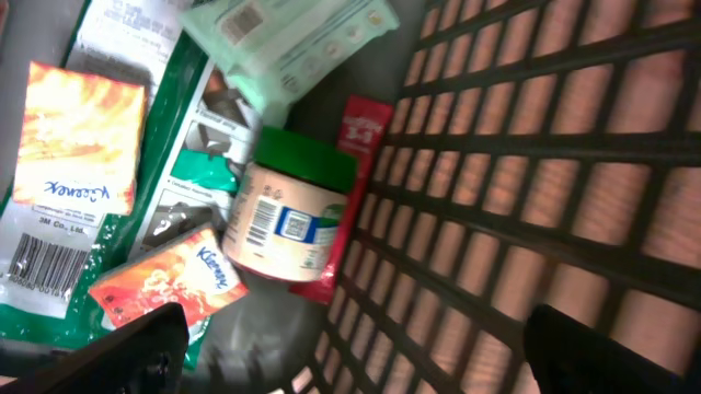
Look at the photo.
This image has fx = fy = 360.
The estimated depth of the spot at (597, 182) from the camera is 0.120 m.
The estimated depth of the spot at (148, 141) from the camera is 0.224 m.
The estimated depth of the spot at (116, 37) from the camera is 0.214 m.
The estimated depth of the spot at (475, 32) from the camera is 0.204 m.
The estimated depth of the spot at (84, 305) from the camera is 0.224 m.
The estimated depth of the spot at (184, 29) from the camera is 0.220 m.
